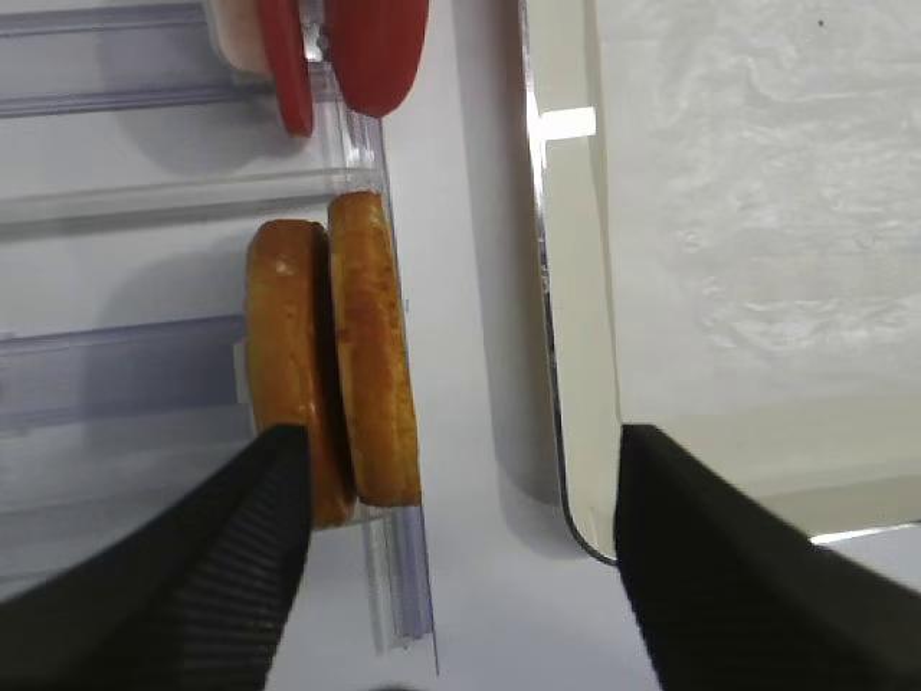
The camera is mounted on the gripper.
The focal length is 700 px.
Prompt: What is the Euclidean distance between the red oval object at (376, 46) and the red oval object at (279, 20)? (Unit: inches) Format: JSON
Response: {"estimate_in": 1.1}

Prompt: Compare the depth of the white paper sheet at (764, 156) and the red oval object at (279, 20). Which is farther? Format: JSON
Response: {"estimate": "white paper sheet"}

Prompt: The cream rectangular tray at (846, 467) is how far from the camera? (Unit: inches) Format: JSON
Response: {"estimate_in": 12.2}

